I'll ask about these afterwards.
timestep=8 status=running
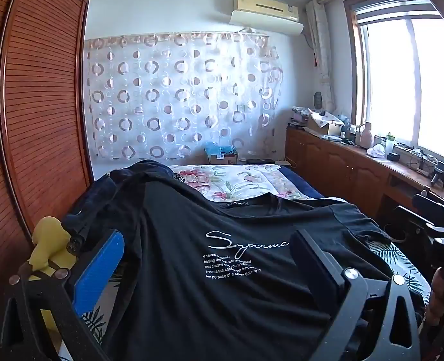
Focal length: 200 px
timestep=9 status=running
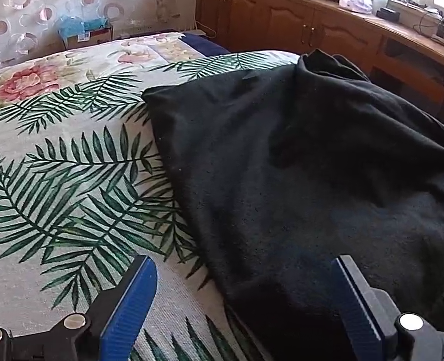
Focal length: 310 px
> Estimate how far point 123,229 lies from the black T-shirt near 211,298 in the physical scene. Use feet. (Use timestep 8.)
Just about 0.6 feet.
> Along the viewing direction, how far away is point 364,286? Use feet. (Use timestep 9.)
That's 0.3 feet.
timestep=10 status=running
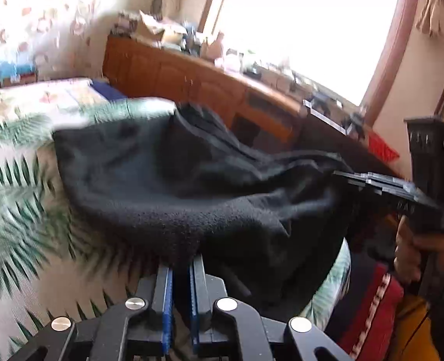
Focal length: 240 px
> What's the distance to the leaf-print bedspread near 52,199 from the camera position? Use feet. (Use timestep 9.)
It's roughly 0.7 feet from the lens.
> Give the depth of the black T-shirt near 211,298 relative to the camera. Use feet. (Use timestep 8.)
0.8 feet from the camera.
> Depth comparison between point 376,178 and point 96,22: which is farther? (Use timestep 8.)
Point 96,22 is the more distant one.
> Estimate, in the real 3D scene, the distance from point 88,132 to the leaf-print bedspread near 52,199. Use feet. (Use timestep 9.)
About 0.3 feet apart.
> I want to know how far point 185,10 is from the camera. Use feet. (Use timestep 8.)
Roughly 5.0 feet.
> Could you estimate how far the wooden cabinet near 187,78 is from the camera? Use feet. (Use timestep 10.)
Somewhere near 4.6 feet.
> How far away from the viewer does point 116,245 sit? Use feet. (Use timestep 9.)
I'd estimate 0.6 feet.
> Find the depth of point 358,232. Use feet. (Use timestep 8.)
About 1.2 feet from the camera.
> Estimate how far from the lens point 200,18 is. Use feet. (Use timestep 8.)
It's roughly 5.2 feet from the lens.
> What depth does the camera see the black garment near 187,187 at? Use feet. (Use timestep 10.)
Around 0.8 feet.
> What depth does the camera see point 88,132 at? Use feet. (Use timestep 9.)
Close to 0.9 feet.
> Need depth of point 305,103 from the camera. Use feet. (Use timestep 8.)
Depth: 7.2 feet.
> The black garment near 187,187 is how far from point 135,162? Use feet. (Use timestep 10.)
Best guess: 0.2 feet.
